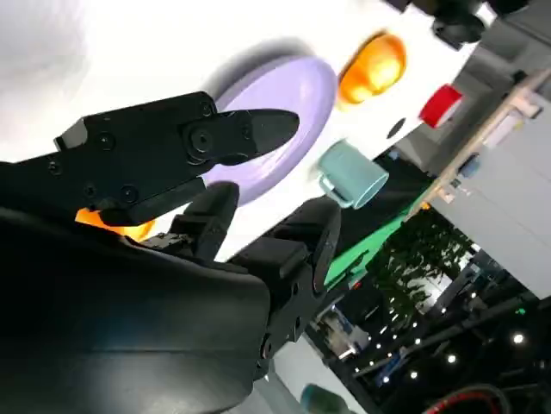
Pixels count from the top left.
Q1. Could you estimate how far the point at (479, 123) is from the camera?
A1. Roughly 1.81 metres

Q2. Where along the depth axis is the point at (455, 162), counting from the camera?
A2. Roughly 1.84 metres

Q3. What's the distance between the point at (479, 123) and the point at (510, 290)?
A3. Roughly 3.60 metres

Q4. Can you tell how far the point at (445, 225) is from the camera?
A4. Roughly 3.86 metres

